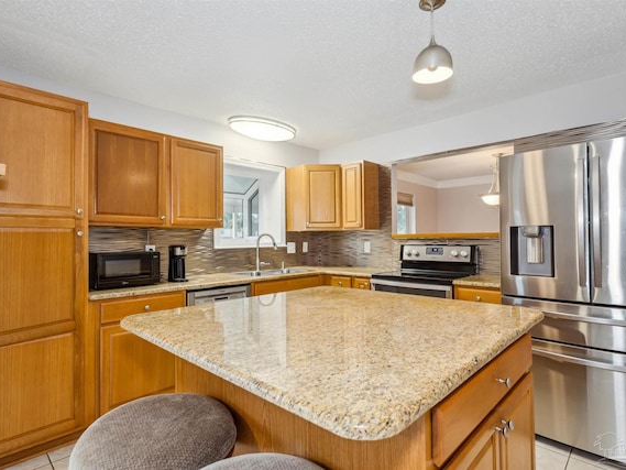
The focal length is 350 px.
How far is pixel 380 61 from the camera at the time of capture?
7.58 ft

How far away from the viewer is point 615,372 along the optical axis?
1983mm

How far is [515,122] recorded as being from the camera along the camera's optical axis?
3039 millimetres

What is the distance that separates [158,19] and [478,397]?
2.21 meters

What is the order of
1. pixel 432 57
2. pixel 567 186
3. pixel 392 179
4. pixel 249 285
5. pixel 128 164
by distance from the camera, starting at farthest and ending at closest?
pixel 392 179
pixel 249 285
pixel 128 164
pixel 567 186
pixel 432 57

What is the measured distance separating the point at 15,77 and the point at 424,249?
3589 millimetres

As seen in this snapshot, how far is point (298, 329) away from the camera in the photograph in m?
1.21

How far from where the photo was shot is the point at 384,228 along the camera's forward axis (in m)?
4.02

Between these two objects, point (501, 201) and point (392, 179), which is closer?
point (501, 201)

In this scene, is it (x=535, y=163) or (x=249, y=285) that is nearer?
(x=535, y=163)

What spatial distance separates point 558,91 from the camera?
9.24 ft

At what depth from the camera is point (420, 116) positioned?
3.39m

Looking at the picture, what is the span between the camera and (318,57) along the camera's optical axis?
2.25m

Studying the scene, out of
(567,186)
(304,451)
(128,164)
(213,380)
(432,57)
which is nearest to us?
(304,451)

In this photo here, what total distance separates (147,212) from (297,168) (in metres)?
1.85

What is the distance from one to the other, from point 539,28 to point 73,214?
2921 millimetres

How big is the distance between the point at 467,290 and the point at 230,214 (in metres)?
2.42

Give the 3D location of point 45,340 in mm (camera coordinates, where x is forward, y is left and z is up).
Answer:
(1993, 1549, -611)

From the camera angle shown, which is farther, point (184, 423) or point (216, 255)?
point (216, 255)

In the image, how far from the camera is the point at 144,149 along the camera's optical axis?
2680mm

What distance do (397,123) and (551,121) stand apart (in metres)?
1.31

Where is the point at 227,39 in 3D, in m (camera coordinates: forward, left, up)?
(2.03, 0.50, 1.14)

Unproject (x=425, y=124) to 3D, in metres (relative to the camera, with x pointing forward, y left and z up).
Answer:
(3.63, -1.14, 1.13)
